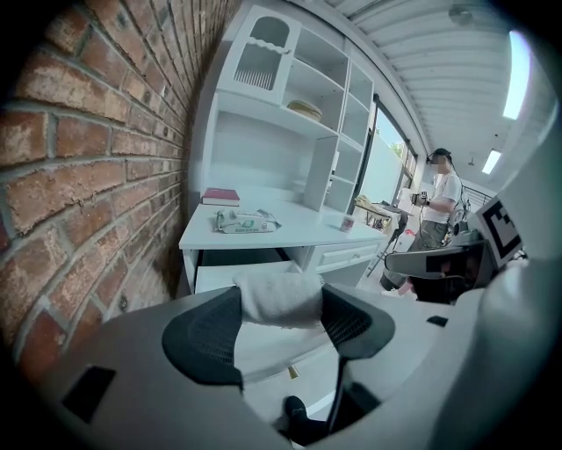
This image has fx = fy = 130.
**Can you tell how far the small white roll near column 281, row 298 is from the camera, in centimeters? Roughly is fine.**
8

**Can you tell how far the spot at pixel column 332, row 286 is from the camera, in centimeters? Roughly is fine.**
8

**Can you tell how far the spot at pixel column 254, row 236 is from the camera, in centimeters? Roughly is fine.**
36

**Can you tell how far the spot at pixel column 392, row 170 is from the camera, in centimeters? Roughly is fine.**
221

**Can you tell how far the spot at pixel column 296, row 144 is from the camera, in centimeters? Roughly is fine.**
93

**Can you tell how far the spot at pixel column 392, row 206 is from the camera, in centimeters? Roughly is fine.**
138

